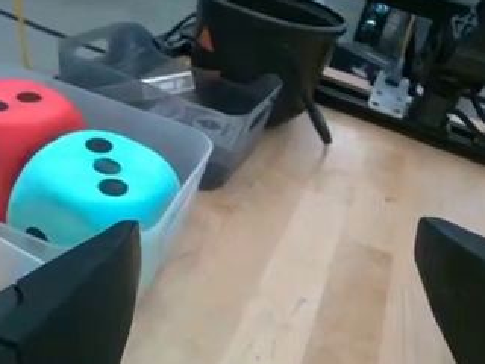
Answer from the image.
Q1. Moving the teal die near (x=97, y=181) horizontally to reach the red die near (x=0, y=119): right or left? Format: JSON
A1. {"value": "left"}

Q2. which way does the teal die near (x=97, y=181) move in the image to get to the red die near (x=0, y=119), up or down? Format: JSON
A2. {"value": "up"}

